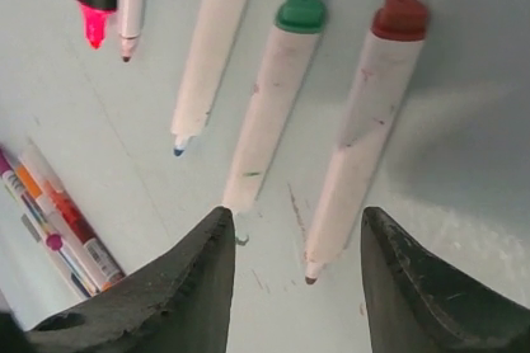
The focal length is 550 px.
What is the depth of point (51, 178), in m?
0.379
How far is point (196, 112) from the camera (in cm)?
19.8
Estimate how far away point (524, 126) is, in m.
0.119
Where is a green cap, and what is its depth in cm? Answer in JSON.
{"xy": [300, 15], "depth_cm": 14.2}
